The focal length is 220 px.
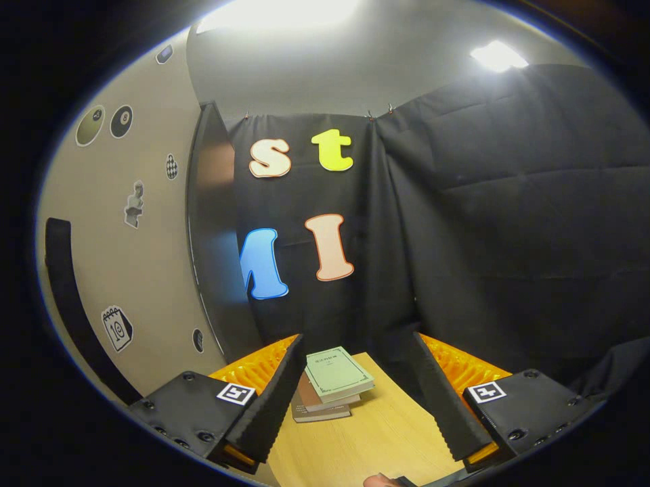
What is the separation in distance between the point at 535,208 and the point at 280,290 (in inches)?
36.00

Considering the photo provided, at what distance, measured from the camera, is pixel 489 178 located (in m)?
0.489

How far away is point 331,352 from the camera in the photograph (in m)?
0.672

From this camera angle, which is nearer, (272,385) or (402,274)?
(272,385)

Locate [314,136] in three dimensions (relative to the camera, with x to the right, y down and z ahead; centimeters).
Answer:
(-6.8, -58.2, 92.5)

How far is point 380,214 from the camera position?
88.7 centimetres

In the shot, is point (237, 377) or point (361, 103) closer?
point (237, 377)

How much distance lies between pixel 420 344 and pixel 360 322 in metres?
0.832

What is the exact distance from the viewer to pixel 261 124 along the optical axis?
34.83 inches

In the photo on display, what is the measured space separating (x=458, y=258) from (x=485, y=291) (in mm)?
161

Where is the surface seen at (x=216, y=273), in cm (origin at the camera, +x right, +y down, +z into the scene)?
(-22.7, 6.8, 40.5)

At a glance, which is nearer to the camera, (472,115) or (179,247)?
(179,247)

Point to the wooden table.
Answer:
[370, 447]

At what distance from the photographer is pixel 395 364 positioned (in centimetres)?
85.8

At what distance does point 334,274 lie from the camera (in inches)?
34.10

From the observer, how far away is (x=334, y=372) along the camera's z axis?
54.2 centimetres

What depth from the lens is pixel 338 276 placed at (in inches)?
34.21

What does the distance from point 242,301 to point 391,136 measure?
3.161 feet
